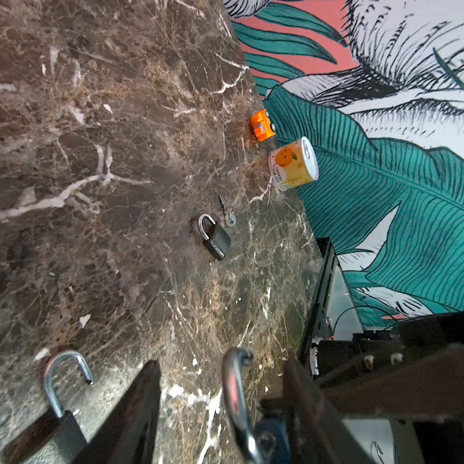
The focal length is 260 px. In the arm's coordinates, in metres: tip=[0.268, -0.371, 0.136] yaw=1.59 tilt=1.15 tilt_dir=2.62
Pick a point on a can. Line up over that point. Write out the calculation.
Can: at (293, 164)
Going straight down, the gripper lands at: (72, 365)
Error right in the image ≈ 0.279 m
Error up in the image ≈ 0.277 m
Image right, in the arm's axes = (cos(yaw), sin(yaw)) = (cos(1.59), sin(1.59)) = (-0.019, 1.000)
Image up, in the arm's axes = (-sin(yaw), cos(yaw)) = (-1.000, -0.019)
Move = error right × image right + error up × image up = 0.279 × (-0.019, 1.000) + 0.277 × (-1.000, -0.019) = (-0.282, 0.274) m
Target = tip + move = (0.268, -0.371) + (-0.282, 0.274) = (-0.014, -0.097) m
Distance to move = √((-0.282)² + 0.274²) = 0.393 m
Lined up to begin with (within 0.02 m)? 0.393 ≥ 0.02, so no
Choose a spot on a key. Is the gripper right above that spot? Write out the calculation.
Key: at (231, 217)
Going straight down, the gripper lands at: (72, 365)
Error right in the image ≈ 0.156 m
Error up in the image ≈ 0.151 m
Image right, in the arm's axes = (cos(yaw), sin(yaw)) = (cos(1.59), sin(1.59)) = (-0.019, 1.000)
Image up, in the arm's axes = (-sin(yaw), cos(yaw)) = (-1.000, -0.019)
Move = error right × image right + error up × image up = 0.156 × (-0.019, 1.000) + 0.151 × (-1.000, -0.019) = (-0.154, 0.153) m
Target = tip + move = (0.268, -0.371) + (-0.154, 0.153) = (0.114, -0.218) m
Distance to move = √((-0.154)² + 0.153²) = 0.217 m
Lined up (within 0.02 m)? 0.217 ≥ 0.02, so no
